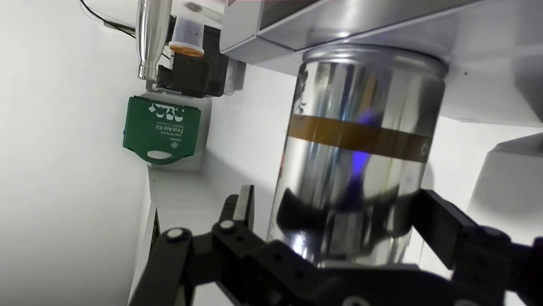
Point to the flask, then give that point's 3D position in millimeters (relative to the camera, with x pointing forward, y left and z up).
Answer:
[358, 146], at (124, -39, 3)

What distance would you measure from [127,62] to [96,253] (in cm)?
105.5

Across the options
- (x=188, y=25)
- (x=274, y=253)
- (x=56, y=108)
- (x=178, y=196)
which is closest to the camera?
(x=274, y=253)

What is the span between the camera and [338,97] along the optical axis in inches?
4.92

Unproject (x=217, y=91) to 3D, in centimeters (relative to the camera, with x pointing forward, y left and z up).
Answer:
(112.0, 19.0, 23.7)

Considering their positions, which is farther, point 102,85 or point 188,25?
point 102,85

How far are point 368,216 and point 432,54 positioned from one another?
7.2cm

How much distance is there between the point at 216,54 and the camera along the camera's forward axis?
1093mm

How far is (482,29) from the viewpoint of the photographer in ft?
0.290

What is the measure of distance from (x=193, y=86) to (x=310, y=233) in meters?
1.030

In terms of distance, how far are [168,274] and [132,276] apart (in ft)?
6.369

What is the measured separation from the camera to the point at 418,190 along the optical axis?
0.138m

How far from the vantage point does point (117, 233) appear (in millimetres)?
1626

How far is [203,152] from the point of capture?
5.527 ft

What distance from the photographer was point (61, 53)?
4.401ft

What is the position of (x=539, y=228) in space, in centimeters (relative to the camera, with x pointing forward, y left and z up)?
(18.5, -17.4, -4.8)

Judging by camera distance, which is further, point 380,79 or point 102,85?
point 102,85

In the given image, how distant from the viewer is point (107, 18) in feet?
3.970
